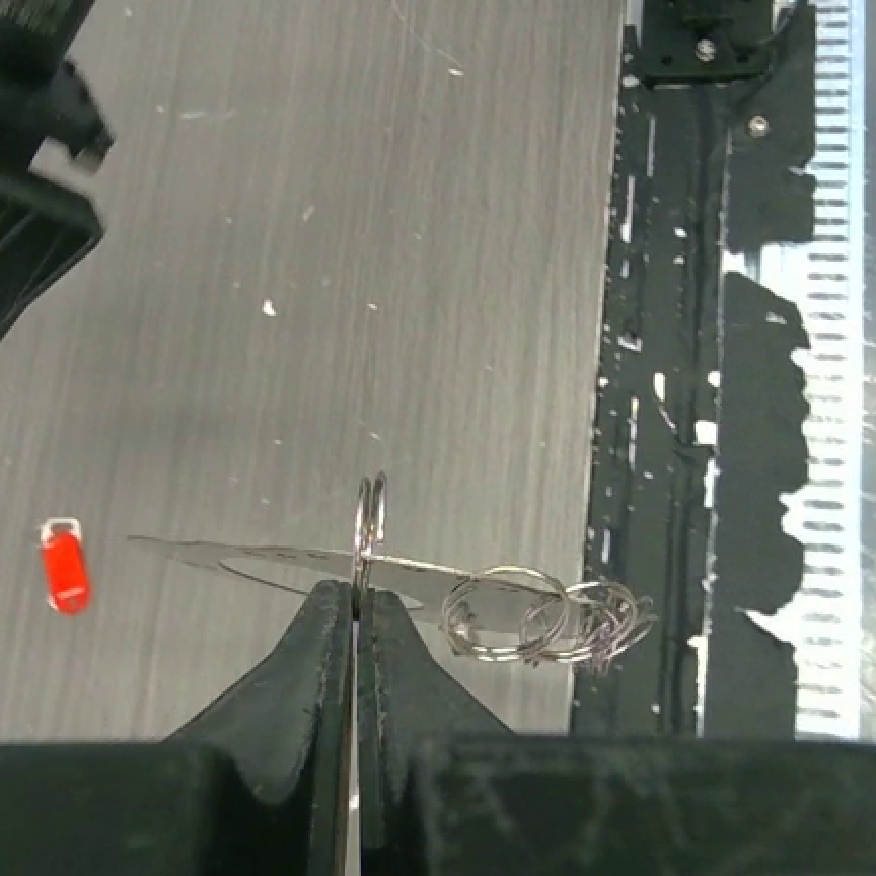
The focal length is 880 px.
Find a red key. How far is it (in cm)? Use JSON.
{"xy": [63, 536], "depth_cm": 51.1}
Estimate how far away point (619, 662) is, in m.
0.43
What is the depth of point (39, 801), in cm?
3.3
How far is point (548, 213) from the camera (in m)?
0.49
